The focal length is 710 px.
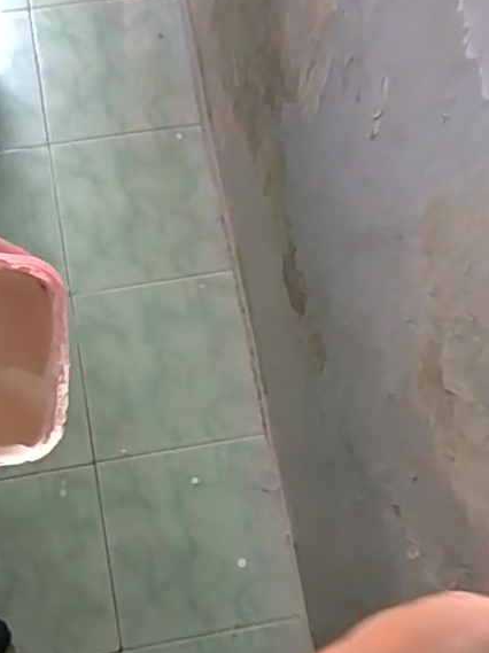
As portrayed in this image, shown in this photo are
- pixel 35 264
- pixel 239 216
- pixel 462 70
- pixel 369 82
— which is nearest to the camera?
pixel 35 264

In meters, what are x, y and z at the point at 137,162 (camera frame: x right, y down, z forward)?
(-0.203, -0.308, 1.302)

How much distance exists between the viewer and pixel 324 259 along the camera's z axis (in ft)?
2.730

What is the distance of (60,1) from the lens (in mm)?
1352

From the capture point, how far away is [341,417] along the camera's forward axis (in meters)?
0.838

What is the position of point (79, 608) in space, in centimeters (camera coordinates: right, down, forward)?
(-26.6, 45.1, 113.0)

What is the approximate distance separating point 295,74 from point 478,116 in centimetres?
40.5

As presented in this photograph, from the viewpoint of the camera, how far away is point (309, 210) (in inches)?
33.80

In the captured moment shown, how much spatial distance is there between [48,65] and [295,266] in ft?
2.381

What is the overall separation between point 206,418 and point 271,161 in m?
0.473

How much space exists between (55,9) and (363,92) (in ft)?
3.081

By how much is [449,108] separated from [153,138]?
904 mm

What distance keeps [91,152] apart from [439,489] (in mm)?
937

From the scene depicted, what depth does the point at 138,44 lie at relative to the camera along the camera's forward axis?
1.365 metres

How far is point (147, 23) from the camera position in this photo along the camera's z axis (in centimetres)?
137.5

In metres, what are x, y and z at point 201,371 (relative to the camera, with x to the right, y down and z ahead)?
(-0.079, 0.077, 1.243)

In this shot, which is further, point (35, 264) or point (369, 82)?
point (369, 82)

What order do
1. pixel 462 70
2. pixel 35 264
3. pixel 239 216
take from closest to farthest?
pixel 35 264
pixel 462 70
pixel 239 216

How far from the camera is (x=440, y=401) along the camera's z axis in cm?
58.6

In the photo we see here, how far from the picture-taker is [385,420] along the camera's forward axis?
0.704 meters

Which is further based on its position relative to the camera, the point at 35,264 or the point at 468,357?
the point at 468,357

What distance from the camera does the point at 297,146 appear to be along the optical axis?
854 millimetres

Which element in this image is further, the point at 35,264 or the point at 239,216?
the point at 239,216
